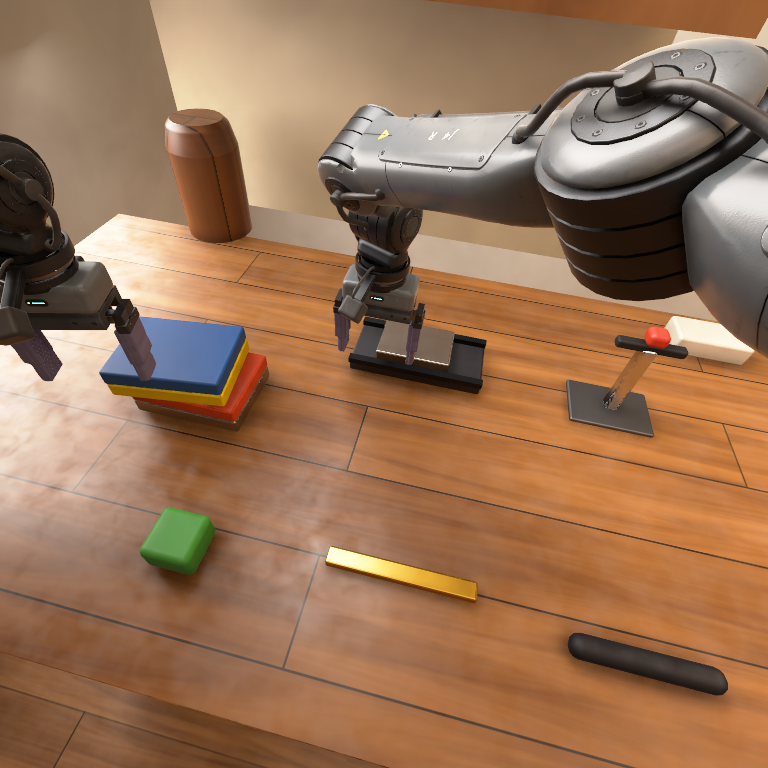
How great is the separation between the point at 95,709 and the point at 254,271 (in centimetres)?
133.8

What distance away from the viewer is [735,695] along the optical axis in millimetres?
455

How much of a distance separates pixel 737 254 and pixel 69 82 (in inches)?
75.81

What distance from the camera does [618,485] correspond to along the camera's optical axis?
0.62m

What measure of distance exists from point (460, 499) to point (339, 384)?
266 mm

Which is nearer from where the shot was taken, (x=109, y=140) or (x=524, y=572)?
(x=524, y=572)

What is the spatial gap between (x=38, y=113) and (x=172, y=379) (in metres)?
1.35

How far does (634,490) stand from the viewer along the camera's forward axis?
2.010 ft

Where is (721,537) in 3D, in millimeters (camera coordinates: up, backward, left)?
(-203, -573, -447)

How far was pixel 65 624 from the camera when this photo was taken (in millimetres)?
460

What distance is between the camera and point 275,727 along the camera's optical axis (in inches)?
16.31

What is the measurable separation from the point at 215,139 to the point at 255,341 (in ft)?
1.35

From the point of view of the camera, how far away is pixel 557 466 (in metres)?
0.63

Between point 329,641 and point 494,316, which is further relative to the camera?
point 494,316

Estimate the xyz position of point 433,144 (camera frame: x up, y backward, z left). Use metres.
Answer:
(0.175, -0.316, -0.036)

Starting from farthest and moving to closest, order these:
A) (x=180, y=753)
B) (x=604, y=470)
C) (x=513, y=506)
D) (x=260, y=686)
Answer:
(x=180, y=753) → (x=604, y=470) → (x=513, y=506) → (x=260, y=686)

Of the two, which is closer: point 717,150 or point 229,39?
point 717,150

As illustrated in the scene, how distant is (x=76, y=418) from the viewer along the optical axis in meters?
0.63

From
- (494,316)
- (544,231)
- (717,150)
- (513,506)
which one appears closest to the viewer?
(717,150)

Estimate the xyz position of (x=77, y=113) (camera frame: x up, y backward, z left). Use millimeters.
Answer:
(904, -1448, 1024)

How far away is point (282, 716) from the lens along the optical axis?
42.0 cm

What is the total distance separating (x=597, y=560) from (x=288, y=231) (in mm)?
2373

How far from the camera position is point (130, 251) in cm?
92.6
